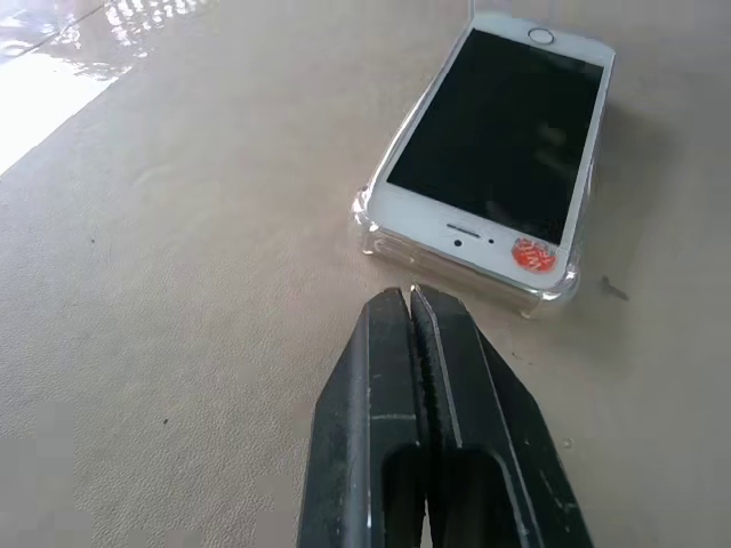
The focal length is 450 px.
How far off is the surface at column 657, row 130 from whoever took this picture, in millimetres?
167
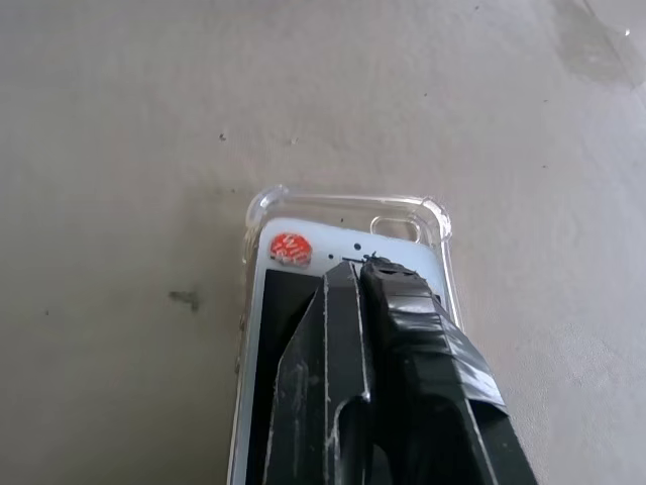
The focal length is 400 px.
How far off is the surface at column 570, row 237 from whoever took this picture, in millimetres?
126
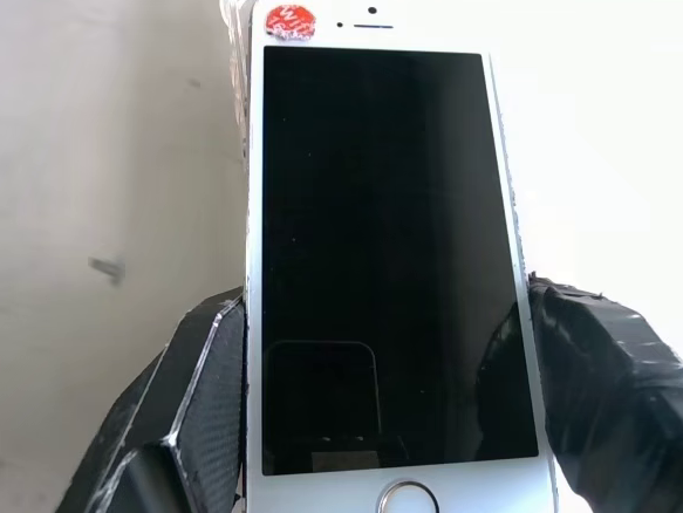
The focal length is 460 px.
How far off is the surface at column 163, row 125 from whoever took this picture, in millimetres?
116
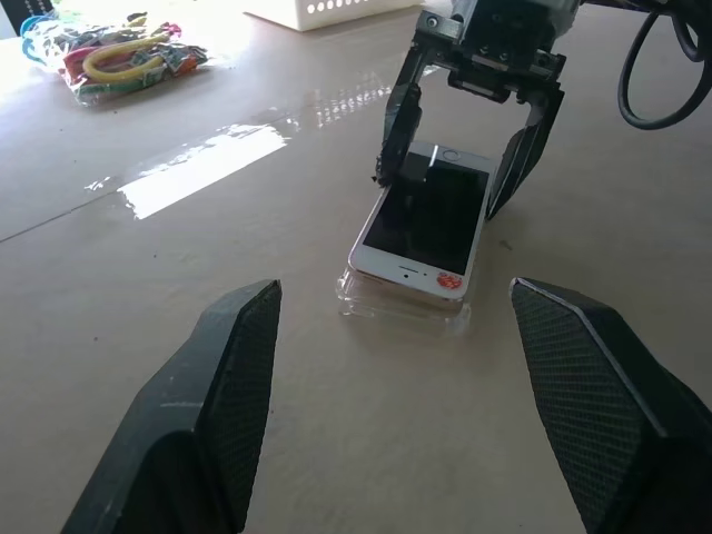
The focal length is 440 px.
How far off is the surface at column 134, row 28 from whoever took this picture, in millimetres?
403
